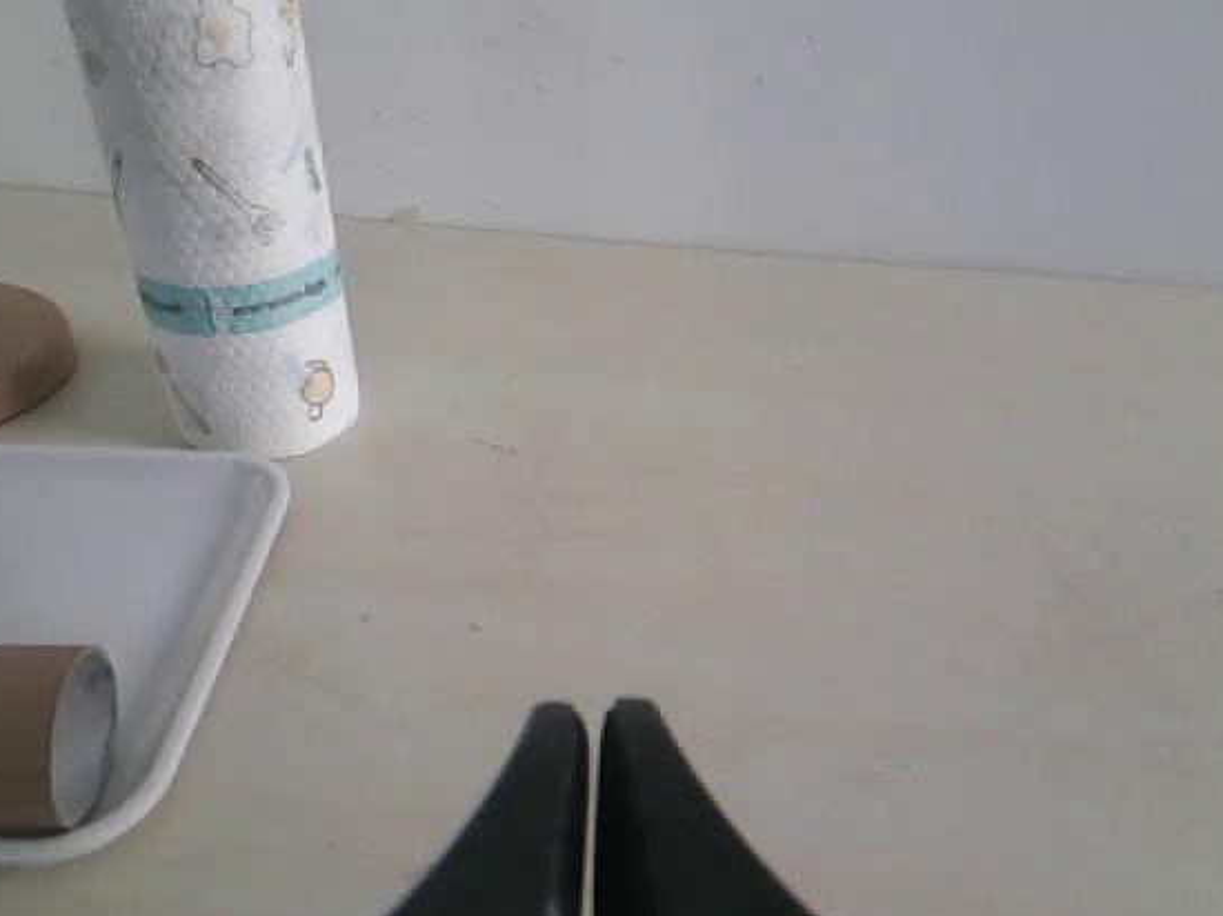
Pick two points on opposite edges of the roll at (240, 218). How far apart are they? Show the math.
True size ≈ 7.6 cm
Opposite edges: (127, 237), (329, 205)
Size in the image = √((329 − 127)² + (237 − 205)²) = 205 px
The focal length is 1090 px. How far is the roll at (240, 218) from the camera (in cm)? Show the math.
Distance from the camera = focal length × true size / size in the image = 1090 × 7.6 / 205 = 40.4 cm
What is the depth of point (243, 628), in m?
0.38
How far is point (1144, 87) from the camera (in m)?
0.56
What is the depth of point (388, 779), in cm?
33.1
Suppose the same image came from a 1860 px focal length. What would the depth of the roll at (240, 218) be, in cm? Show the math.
Distance from the camera = focal length × true size / size in the image = 1860 × 7.6 / 205 = 69.0 cm
